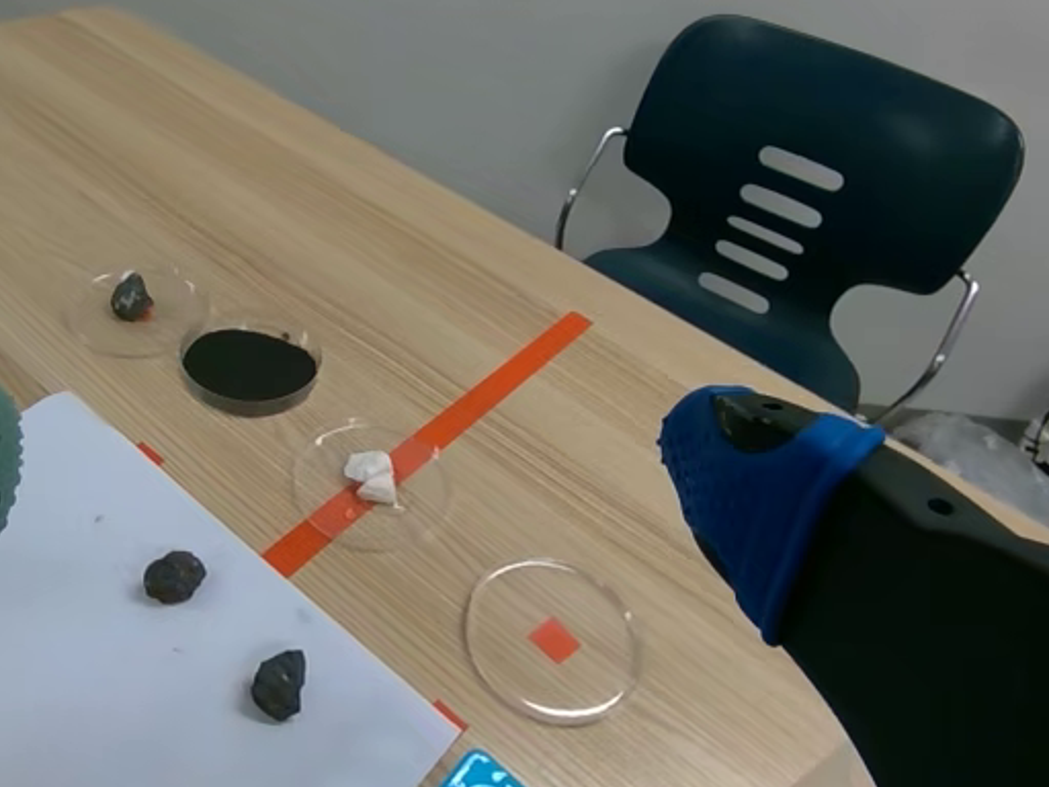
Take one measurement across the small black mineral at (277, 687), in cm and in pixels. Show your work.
Real size ≈ 2.8 cm
Opposite edges: (277, 654), (277, 720)
Size in the image = 720 - 654 = 66 px
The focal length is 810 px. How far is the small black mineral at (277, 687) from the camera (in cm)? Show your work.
Distance = focal length * real size / size in the image = 810 * 2.8 / 66 = 34.4 cm
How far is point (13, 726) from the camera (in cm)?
33.8
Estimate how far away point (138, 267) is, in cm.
56.9
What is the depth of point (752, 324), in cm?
117.7
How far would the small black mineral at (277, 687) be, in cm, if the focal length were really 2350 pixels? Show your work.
Distance = focal length * real size / size in the image = 2350 * 2.8 / 66 = 99.7 cm
